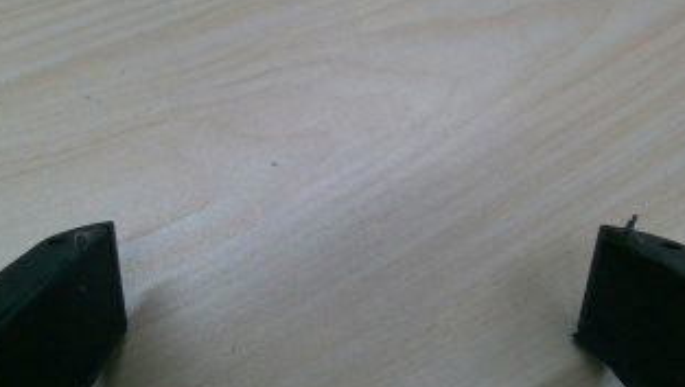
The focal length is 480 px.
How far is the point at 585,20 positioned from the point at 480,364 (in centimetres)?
10.6

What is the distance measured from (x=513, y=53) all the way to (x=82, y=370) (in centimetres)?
12.9

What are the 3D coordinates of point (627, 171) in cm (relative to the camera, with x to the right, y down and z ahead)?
(6.9, -0.5, 12.0)

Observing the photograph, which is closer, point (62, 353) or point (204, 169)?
point (62, 353)

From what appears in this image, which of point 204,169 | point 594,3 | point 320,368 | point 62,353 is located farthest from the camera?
point 594,3

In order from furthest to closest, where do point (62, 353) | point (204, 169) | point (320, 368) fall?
point (204, 169) → point (320, 368) → point (62, 353)

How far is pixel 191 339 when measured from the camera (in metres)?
0.095

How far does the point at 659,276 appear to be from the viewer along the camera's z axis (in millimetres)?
72

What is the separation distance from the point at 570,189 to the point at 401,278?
0.048 meters

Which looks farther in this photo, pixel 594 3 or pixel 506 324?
pixel 594 3

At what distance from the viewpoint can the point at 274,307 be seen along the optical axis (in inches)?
3.92

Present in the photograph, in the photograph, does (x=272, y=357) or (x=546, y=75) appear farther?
(x=546, y=75)

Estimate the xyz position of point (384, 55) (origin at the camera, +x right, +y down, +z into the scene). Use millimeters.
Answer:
(11, -38, 135)

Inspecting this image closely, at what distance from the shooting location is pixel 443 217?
0.367ft

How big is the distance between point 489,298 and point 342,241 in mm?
34

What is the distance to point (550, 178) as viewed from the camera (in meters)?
0.118

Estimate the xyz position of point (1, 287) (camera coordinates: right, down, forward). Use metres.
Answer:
(-0.046, 0.013, 0.060)

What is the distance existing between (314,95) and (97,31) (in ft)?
0.220

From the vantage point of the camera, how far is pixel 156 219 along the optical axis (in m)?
0.108

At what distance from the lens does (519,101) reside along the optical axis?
129 millimetres

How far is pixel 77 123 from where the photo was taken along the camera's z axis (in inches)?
4.70

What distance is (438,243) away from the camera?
10.9 centimetres

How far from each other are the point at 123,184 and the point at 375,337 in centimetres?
6.9
